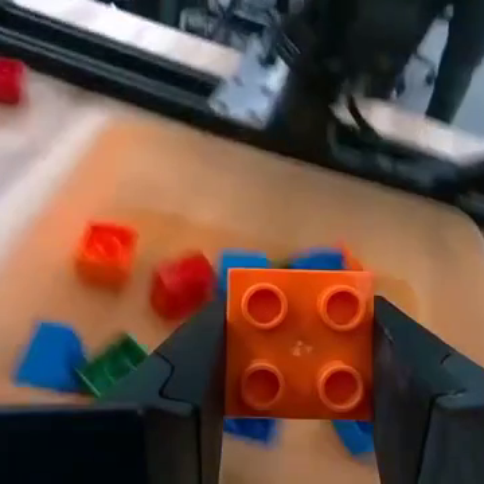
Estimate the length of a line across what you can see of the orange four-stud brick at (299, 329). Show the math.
Physical span: about 3.1 cm
Opposite edges: (298, 419), (300, 268)
Apparent span = sqrt((300 - 298)^2 + (419 - 268)^2) = 151 px
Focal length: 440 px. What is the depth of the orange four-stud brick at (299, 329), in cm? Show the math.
Depth = focal length * physical span / apparent span = 440 * 3.1 / 151 = 9.0 cm
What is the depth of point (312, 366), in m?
0.09
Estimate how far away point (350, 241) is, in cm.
34.2
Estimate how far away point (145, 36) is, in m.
0.51
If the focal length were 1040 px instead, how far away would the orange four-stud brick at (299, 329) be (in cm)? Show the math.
Depth = focal length * physical span / apparent span = 1040 * 3.1 / 151 = 21.4 cm
